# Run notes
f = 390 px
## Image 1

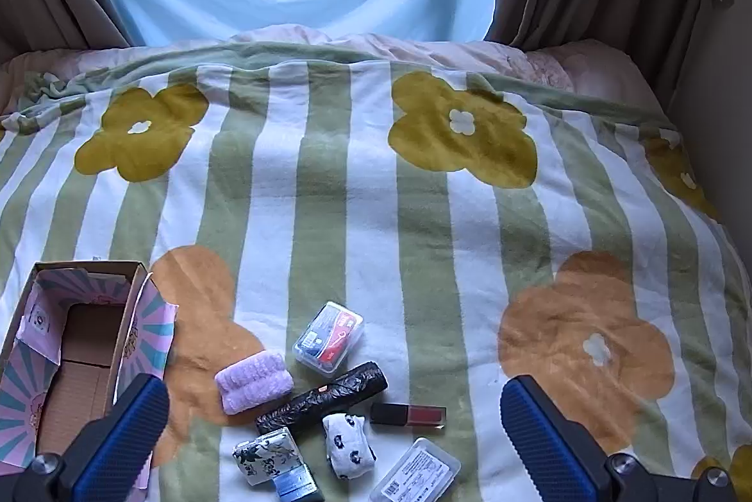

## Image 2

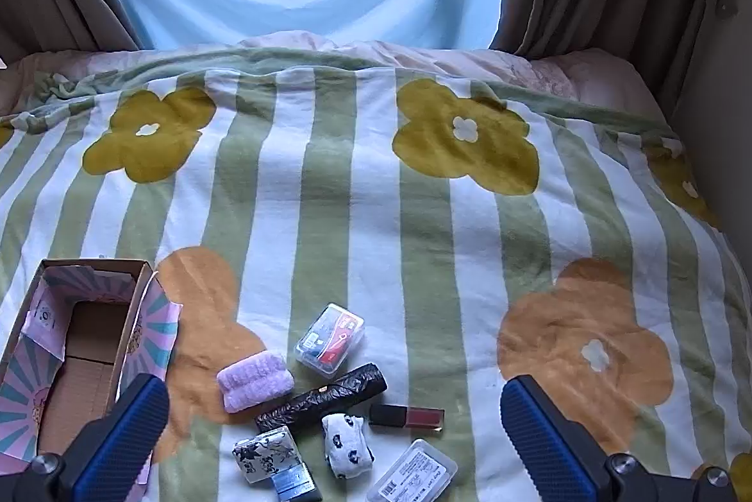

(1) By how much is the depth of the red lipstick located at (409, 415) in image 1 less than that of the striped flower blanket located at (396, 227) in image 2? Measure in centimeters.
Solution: 13.3
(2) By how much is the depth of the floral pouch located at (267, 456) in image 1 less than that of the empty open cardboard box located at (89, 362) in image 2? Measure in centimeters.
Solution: 7.1
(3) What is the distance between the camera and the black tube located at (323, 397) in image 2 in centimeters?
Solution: 40.7
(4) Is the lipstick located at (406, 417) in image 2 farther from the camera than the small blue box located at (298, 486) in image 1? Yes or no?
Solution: yes
